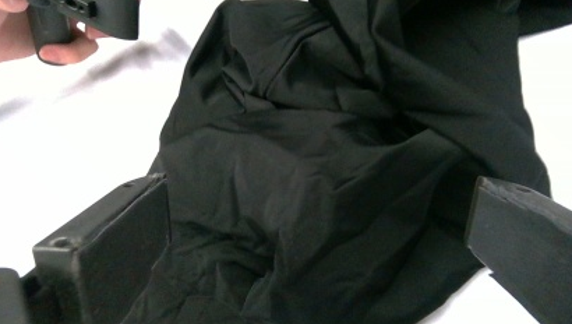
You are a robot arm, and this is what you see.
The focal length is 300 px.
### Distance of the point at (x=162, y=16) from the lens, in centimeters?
29.9

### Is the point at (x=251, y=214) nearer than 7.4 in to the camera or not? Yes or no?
Yes.

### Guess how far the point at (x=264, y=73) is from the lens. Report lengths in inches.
5.7

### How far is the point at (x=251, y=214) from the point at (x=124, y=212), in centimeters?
5.7

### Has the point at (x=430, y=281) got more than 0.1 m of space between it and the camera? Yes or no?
Yes.

